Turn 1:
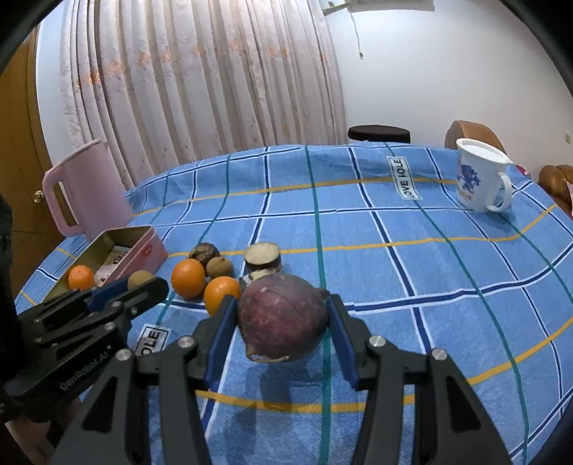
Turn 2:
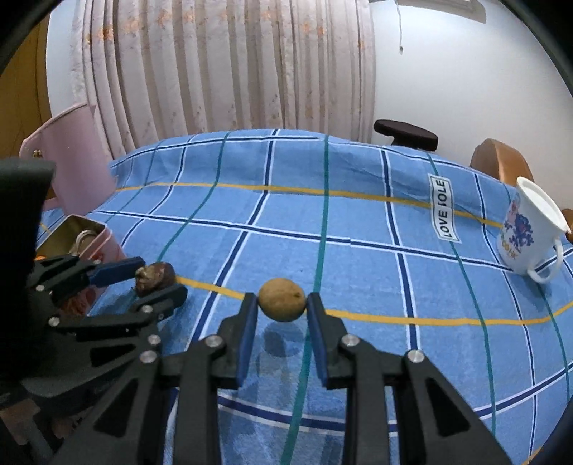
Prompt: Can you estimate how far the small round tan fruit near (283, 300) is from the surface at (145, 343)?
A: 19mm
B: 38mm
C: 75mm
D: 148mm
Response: C

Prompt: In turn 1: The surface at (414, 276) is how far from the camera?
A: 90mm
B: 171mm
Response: B

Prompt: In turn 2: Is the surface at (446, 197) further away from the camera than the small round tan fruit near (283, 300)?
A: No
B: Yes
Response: B

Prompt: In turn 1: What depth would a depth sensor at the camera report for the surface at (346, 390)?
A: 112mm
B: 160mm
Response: A

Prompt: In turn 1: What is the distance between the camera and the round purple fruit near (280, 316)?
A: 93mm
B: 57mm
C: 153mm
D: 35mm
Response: A

